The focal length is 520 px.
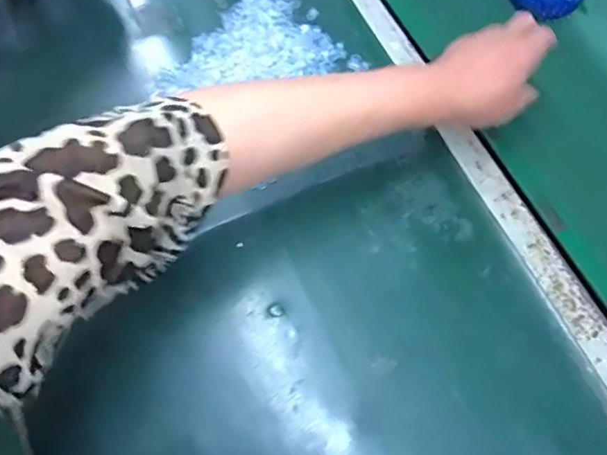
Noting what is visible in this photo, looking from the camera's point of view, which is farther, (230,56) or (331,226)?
(230,56)

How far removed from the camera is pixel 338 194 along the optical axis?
0.456 m

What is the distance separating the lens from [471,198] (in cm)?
45.1

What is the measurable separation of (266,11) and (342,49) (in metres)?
0.089

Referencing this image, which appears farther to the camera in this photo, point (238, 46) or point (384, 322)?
point (238, 46)

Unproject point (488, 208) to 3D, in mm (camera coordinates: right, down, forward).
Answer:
(164, -17, 452)

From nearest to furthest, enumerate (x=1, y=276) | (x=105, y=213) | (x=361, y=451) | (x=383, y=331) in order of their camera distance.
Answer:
(x=1, y=276), (x=105, y=213), (x=361, y=451), (x=383, y=331)

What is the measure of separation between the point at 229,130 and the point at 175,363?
0.188 meters

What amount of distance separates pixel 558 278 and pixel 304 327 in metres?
0.219

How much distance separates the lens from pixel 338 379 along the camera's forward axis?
398 mm

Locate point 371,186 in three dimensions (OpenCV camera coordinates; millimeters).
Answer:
(61, -37, 460)

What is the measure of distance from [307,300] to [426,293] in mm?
98

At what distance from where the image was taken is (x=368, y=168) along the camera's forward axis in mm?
466

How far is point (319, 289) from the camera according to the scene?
0.428m

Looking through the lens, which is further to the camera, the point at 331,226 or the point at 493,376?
the point at 331,226

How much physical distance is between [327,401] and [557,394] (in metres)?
0.170

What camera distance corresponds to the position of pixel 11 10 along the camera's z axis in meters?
0.540

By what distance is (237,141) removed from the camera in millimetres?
329

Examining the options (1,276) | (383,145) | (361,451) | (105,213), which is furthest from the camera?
(383,145)

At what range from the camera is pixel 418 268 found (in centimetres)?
43.5

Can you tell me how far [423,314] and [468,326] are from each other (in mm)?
36

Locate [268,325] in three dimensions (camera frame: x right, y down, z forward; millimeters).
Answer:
(-27, 77, 413)

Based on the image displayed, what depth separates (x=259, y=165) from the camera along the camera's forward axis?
1.145 ft
